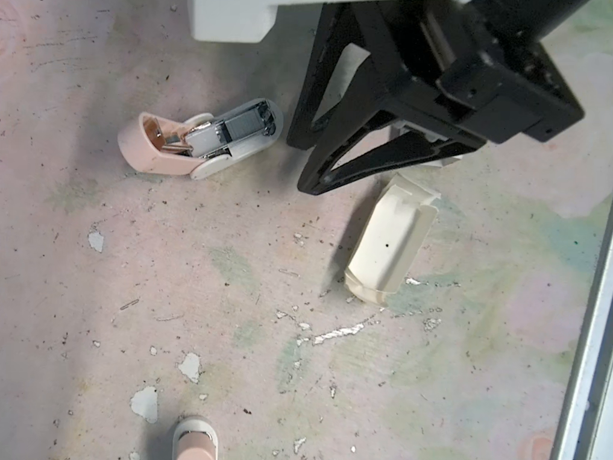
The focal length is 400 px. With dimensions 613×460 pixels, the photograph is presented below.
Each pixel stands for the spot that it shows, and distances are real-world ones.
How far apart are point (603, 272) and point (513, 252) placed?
54 mm

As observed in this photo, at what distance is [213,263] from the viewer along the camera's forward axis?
0.247 m

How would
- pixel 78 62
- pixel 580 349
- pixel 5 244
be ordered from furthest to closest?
pixel 580 349 > pixel 78 62 > pixel 5 244

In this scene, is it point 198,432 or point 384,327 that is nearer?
point 198,432

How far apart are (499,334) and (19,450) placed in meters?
0.304

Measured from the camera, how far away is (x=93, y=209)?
228 mm

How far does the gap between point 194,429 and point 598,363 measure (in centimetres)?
25.1

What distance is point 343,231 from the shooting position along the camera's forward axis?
273 mm

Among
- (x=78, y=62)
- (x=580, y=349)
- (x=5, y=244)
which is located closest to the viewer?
(x=5, y=244)

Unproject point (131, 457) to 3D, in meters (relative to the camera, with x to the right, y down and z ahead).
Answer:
(-0.104, 0.130, 0.219)

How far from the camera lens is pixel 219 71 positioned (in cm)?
26.1

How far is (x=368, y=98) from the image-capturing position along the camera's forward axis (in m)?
0.175

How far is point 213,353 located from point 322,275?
0.082 m

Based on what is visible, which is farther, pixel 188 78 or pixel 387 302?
pixel 387 302

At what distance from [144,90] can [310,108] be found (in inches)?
4.19

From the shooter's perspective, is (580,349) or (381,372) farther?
(580,349)

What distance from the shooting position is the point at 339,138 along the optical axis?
19.2 cm

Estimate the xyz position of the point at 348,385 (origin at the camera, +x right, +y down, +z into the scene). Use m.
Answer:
(0.023, 0.092, 0.264)

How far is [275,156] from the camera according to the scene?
26.6 centimetres

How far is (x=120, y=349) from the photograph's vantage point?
0.224 meters

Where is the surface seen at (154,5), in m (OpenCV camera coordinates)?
(-0.097, -0.132, 0.254)

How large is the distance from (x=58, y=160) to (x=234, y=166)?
111mm

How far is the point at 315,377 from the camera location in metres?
0.259
